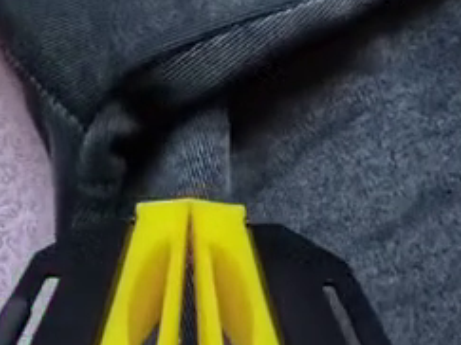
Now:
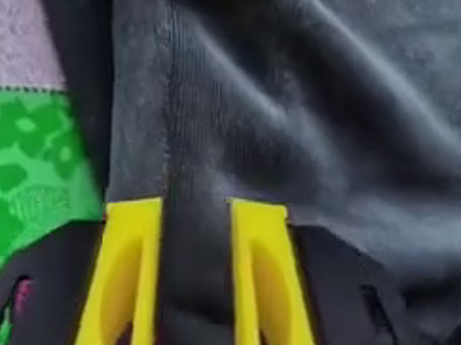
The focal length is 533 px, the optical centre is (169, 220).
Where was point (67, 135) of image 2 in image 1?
out of view
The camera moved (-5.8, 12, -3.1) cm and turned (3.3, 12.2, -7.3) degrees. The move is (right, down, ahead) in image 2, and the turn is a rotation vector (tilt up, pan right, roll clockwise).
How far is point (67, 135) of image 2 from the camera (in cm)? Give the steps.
Match in image 1: out of view, so can't triangulate
Depth: about 23.9 cm
